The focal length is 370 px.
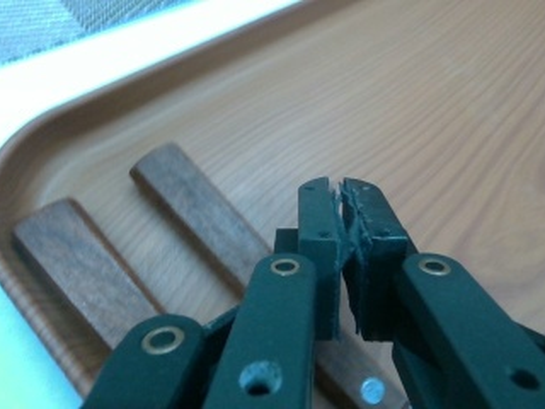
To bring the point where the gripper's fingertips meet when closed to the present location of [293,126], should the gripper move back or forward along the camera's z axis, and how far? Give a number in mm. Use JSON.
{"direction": "forward", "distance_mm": 25}

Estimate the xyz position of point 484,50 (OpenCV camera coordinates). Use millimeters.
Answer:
(107, -78, 179)

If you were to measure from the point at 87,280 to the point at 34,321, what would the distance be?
0.013m

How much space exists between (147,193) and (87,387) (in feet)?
0.166

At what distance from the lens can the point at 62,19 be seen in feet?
0.462

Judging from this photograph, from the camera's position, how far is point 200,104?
0.132 m

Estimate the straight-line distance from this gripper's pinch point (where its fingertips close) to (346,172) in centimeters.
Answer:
2.7

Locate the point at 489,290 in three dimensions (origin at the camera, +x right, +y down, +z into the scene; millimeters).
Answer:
(76, 30, 123)

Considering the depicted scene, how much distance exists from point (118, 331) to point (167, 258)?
0.025 metres

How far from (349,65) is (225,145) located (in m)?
0.068

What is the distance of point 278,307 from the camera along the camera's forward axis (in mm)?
60

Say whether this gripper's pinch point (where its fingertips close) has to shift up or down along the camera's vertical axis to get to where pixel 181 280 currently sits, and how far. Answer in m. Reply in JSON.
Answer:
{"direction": "down", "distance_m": 0.019}

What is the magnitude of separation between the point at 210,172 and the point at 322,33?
0.281 ft

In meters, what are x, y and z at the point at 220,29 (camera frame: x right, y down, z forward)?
(-0.021, -0.073, 0.155)

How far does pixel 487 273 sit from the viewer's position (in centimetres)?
12.6

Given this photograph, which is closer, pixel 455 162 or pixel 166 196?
pixel 166 196

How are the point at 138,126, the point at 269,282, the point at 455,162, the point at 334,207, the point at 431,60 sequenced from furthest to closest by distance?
the point at 431,60, the point at 455,162, the point at 138,126, the point at 334,207, the point at 269,282

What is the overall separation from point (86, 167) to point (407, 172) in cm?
10.9

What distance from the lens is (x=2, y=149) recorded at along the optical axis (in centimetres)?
10.0

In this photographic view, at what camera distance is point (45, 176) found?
0.108 m

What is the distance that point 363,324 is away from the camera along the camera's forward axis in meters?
0.079

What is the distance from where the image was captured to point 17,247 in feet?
0.305

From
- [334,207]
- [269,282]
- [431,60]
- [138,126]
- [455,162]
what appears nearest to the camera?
[269,282]

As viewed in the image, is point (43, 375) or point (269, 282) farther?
point (43, 375)

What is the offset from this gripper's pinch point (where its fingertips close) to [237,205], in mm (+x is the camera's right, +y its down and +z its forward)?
(-28, -2, 8)

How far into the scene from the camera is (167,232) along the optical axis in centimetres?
11.0

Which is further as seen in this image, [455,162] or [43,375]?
[455,162]
